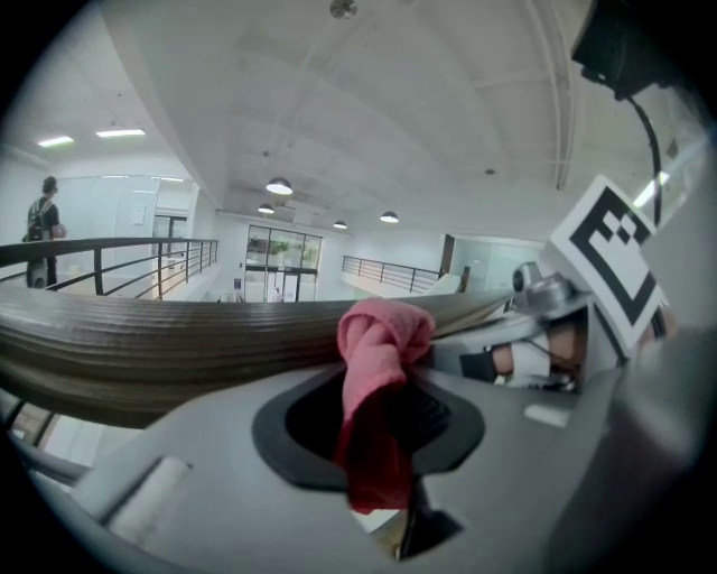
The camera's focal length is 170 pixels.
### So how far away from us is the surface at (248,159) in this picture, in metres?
It's roughly 3.566 metres from the lens.

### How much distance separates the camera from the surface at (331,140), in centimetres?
315.3 centimetres or so.

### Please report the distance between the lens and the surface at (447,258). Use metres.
5.247 metres, roughly.

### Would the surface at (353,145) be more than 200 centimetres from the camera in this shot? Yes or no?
yes

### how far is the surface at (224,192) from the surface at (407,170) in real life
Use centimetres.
I get 576.9 centimetres.

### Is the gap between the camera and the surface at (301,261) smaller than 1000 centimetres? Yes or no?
yes

